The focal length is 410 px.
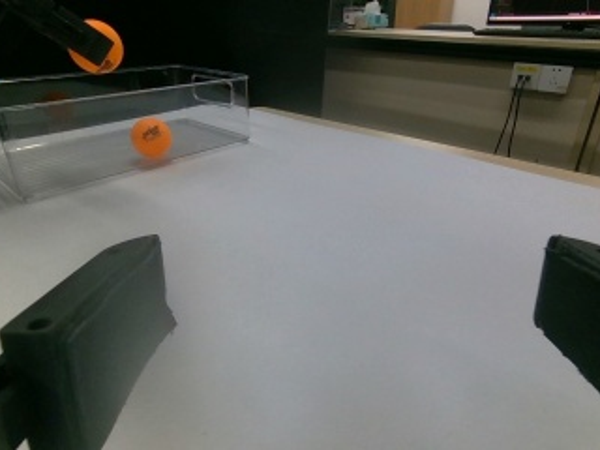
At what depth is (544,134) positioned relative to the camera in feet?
4.427

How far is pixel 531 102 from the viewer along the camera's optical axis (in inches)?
52.81

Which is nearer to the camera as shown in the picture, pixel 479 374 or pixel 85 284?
pixel 85 284

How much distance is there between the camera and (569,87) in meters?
1.256

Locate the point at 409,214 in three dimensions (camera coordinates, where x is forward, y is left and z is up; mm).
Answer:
(320, -87, 8)

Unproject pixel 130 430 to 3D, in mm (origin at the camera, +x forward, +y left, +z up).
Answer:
(162, 67, -81)

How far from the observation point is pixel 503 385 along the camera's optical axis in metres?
0.175

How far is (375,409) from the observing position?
0.167 metres

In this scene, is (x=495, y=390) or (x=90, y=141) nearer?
(x=495, y=390)

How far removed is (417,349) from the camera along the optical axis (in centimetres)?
19.5

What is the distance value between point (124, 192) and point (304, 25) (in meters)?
0.870

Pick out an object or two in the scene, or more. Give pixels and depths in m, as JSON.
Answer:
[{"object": "socket", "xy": [542, 77], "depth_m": 1.267}]

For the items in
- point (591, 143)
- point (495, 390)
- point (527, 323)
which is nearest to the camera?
point (495, 390)

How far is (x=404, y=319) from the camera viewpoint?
0.703 feet

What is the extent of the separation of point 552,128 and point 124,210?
4.699ft

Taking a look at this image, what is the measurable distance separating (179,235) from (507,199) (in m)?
0.270

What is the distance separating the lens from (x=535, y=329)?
0.671ft

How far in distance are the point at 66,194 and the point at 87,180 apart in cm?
2.1
